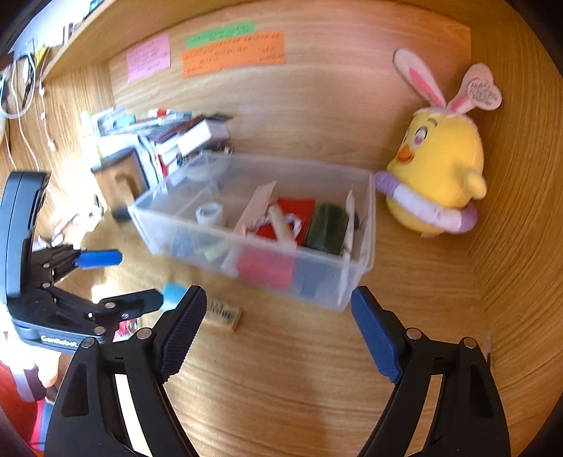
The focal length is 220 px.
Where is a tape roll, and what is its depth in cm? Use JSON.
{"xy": [210, 214], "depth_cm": 28.3}
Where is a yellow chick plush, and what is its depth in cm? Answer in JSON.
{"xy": [431, 181], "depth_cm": 19.6}
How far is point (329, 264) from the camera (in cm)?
15.4
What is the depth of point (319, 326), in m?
0.187
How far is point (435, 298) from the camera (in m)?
0.191
